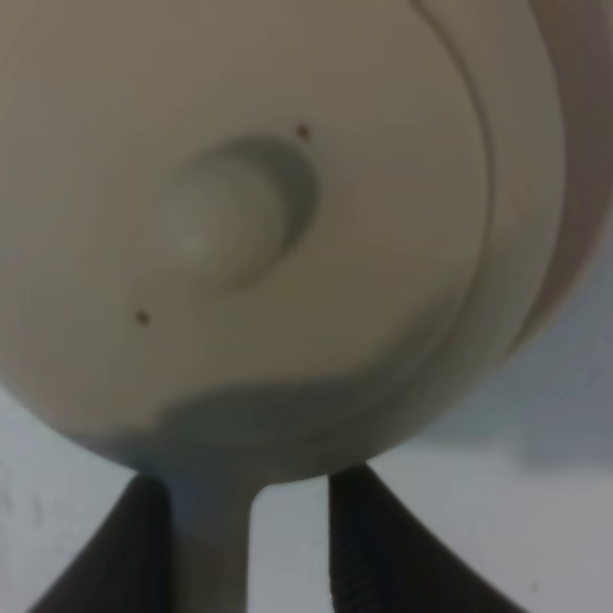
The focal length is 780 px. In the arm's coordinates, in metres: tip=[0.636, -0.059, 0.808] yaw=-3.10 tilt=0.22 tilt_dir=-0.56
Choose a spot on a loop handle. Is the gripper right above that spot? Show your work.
Loop handle: at (210, 537)
Going straight down, the gripper lands at: (230, 501)
Offset right in the picture ≈ -0.001 m
Offset up in the picture ≈ 0.002 m
Picture right, in the arm's axes = (cos(yaw), sin(yaw)) = (cos(-3.10), sin(-3.10)) = (-0.999, -0.042)
Picture up, in the arm's axes = (-sin(yaw), cos(yaw)) = (0.042, -0.999)
Move = offset right × picture right + offset up × picture up = -0.001 × (-0.999, -0.042) + 0.002 × (0.042, -0.999) = (0.001, -0.002) m
Goal = tip + move = (0.636, -0.059) + (0.001, -0.002) = (0.637, -0.061) m
Distance to move = √(0.001² + (-0.002)²) = 0.002 m
Lined up (within 0.02 m)? 0.002 < 0.02, so yes
